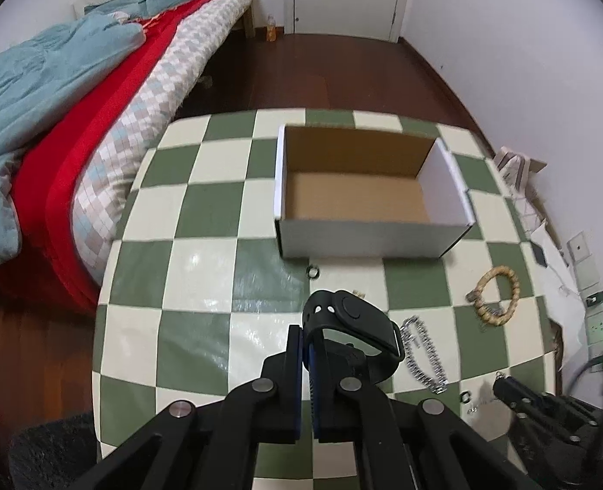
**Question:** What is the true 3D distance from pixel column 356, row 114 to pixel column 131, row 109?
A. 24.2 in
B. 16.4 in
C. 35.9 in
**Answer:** B

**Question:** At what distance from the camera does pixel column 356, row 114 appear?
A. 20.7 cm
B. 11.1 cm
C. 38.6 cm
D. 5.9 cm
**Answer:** C

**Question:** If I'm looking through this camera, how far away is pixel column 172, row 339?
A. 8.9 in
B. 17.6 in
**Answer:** A

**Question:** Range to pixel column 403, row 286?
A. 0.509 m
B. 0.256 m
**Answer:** B

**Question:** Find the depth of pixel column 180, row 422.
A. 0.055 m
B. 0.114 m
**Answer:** A

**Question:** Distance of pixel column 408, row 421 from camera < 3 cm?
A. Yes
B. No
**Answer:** B

